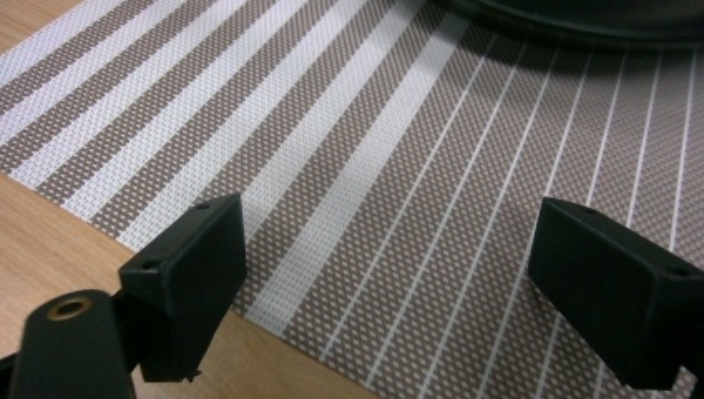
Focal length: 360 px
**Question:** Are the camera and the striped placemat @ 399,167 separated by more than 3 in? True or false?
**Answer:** true

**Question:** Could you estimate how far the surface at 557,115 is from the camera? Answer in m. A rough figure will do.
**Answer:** 0.13 m

